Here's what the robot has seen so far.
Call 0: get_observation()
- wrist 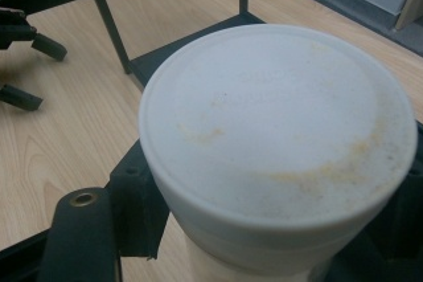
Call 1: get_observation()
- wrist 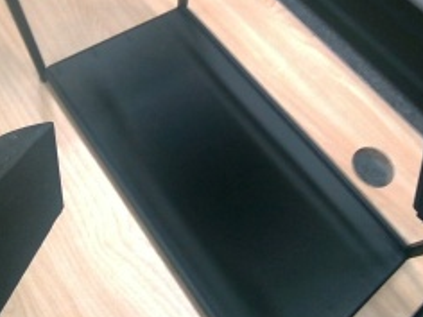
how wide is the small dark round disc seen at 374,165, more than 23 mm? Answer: Yes
